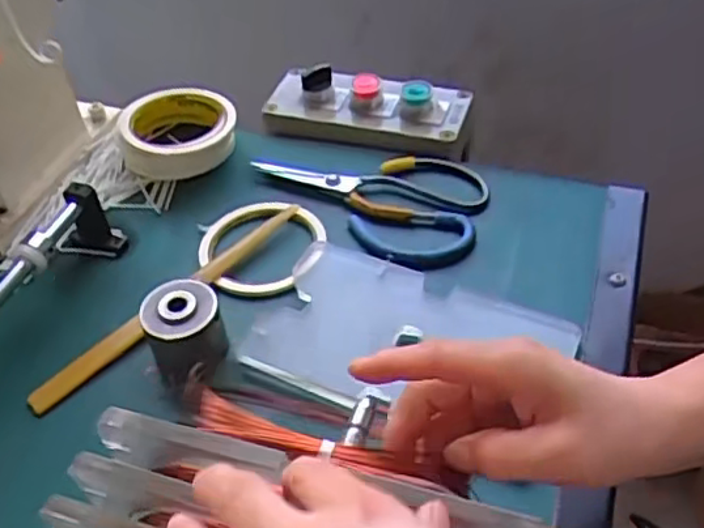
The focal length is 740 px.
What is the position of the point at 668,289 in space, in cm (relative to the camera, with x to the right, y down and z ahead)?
(61.2, 4.9, 144.1)

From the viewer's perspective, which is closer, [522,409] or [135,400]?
[522,409]

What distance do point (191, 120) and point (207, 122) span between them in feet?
0.056

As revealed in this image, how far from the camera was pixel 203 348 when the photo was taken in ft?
1.517

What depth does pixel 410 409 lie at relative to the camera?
1.105 ft

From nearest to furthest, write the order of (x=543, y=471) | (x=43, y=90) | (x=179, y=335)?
(x=543, y=471)
(x=179, y=335)
(x=43, y=90)

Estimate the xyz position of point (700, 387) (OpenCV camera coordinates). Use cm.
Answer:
(15.5, 5.5, 33.2)

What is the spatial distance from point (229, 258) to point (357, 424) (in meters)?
0.218

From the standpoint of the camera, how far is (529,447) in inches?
11.92

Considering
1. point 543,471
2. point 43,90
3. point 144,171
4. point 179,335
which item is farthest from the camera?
point 144,171

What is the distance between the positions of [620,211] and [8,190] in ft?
1.527

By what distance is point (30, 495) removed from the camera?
1.501 feet

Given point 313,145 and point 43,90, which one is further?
point 313,145

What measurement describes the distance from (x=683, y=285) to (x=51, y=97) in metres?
1.268

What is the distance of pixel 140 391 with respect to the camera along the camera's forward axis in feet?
1.553

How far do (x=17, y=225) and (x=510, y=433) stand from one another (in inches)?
16.32

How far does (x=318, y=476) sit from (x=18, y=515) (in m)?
0.295

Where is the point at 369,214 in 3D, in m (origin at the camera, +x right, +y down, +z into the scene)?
(0.014, -0.038, 0.573)

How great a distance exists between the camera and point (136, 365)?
1.548 feet

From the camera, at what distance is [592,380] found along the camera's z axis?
1.035ft

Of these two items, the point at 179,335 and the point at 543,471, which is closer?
the point at 543,471

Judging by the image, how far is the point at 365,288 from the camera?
511 mm

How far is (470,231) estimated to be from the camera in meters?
0.550
